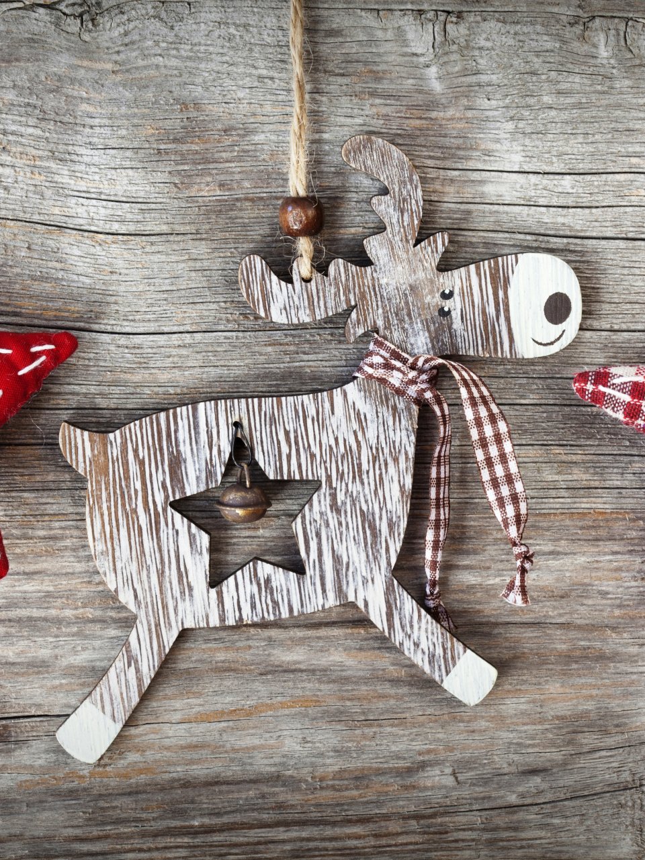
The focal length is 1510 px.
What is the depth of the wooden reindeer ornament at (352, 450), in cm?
37.5
